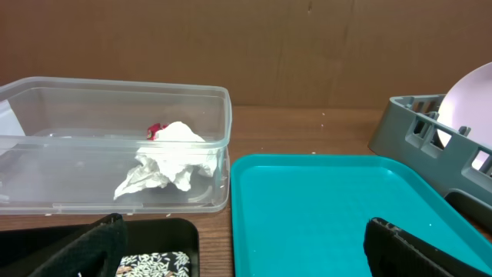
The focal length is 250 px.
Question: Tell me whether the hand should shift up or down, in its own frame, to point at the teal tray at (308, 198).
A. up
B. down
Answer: B

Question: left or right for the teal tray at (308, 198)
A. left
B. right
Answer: B

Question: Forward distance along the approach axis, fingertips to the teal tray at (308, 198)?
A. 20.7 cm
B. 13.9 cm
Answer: A

